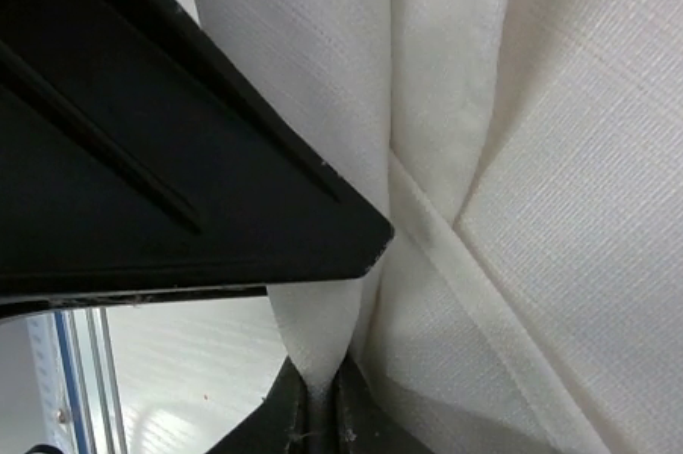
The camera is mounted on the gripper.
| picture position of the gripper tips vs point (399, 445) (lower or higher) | higher |
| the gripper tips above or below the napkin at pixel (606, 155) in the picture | below |
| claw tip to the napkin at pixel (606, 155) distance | 8 centimetres |
